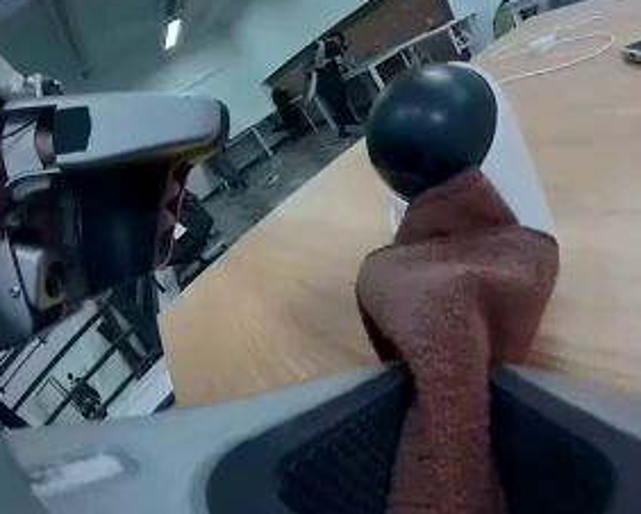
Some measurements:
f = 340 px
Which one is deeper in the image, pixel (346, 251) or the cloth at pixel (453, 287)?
pixel (346, 251)
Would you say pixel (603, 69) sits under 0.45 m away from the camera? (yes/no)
Yes.
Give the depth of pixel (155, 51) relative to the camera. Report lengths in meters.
5.416
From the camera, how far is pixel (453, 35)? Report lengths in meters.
2.572
